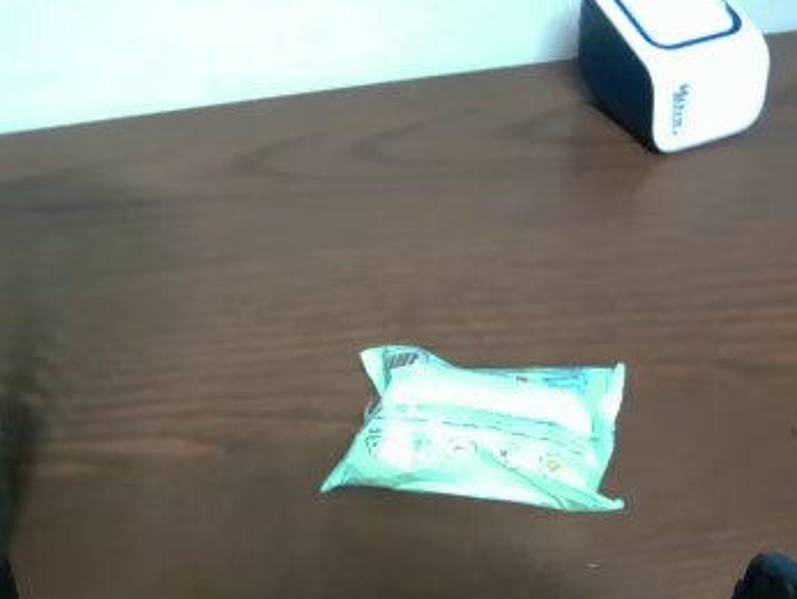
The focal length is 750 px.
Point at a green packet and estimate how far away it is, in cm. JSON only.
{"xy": [489, 434], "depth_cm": 31.9}
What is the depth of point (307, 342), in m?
0.395
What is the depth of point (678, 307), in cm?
39.2
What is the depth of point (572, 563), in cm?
29.5
